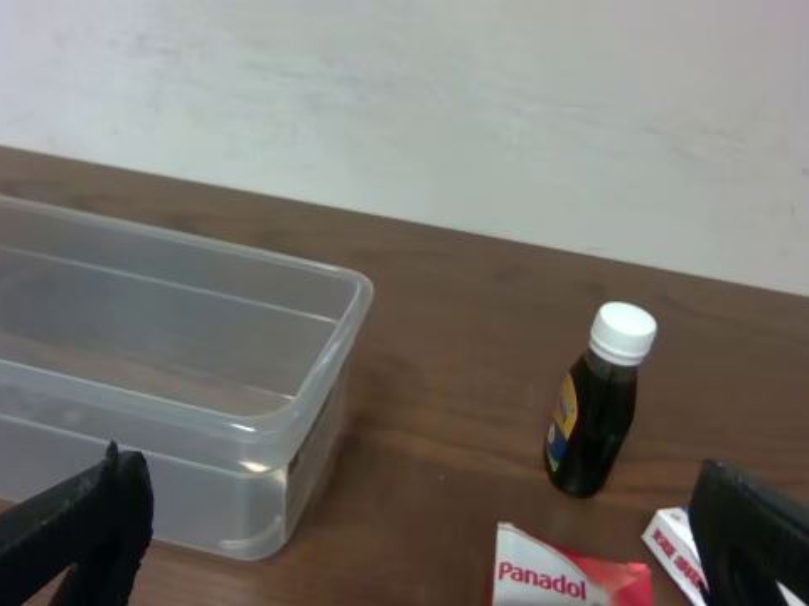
(1) What is the fingertip distance to the container at (90, 329) (millimeters)?
Solution: 333 mm
(2) How far does the white cap sit from the gripper fingertips (millimeters)?
Solution: 204 mm
(3) From this vantage point, how far off is the bottle (millimeters)?
Solution: 287 mm
